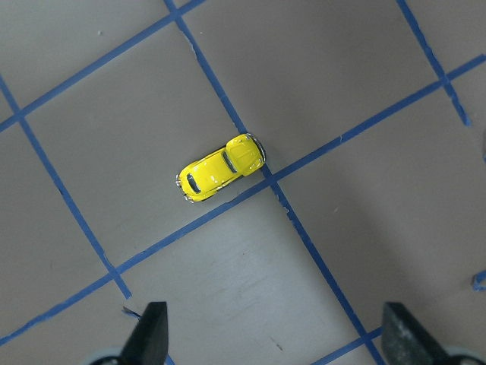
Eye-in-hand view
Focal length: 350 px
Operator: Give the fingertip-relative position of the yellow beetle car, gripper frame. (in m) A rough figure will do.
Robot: left: 0.02, then up: 0.06, then forward: 0.23
